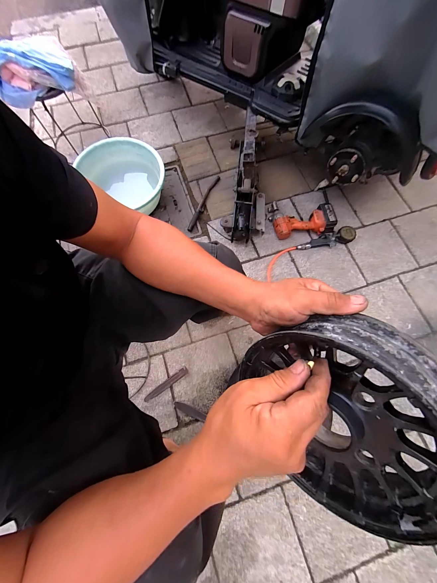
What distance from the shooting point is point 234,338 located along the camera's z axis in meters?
0.878

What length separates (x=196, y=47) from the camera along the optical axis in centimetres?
98.1

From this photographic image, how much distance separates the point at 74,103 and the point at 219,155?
0.810m

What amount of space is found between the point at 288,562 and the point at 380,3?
146.8 centimetres

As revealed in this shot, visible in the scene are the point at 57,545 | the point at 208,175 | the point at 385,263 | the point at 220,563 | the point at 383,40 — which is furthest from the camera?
the point at 208,175

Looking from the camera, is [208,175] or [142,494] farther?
[208,175]

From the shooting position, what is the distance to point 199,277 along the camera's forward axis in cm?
32.0

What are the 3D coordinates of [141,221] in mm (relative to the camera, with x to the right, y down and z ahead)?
(-115, -105, 340)

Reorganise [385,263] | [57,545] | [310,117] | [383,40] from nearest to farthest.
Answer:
1. [57,545]
2. [383,40]
3. [310,117]
4. [385,263]

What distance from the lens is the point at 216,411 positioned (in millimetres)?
233

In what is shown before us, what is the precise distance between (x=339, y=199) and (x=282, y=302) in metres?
0.985

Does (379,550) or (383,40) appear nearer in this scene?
(383,40)

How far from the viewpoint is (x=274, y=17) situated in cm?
71.5

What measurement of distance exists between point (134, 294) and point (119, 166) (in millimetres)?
942

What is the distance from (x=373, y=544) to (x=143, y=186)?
158.8 centimetres

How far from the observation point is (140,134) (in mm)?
1161

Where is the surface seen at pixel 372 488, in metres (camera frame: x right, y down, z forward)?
(0.171, 0.218, 0.252)

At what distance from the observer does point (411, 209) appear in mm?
1013

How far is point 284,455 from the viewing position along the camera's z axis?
0.189 meters

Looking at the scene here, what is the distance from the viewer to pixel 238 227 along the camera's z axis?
0.850 metres

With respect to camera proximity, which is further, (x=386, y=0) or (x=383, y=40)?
(x=383, y=40)

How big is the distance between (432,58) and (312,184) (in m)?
0.496

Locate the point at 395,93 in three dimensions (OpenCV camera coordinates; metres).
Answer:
(0.478, -0.536, 0.615)
